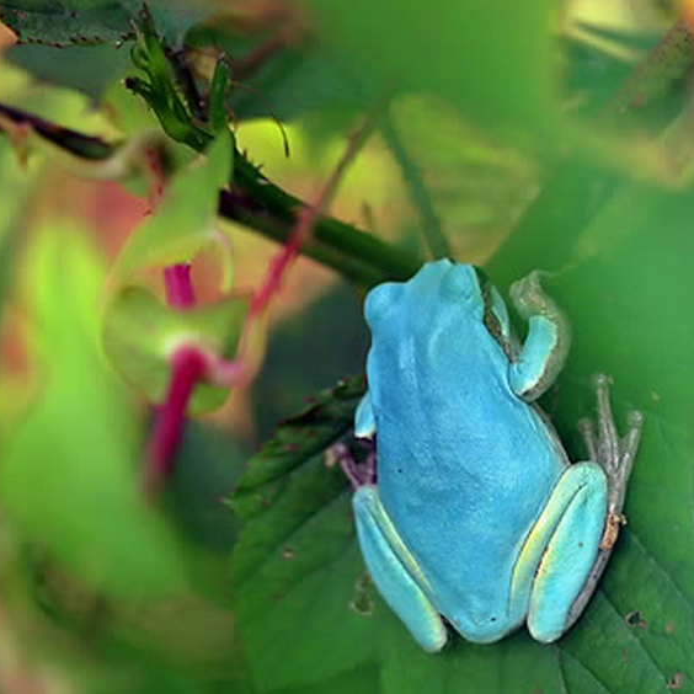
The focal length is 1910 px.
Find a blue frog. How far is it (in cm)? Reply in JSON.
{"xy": [481, 463], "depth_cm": 20.1}
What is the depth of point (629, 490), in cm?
19.7
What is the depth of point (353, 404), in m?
0.214
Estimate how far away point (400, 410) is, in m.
0.201
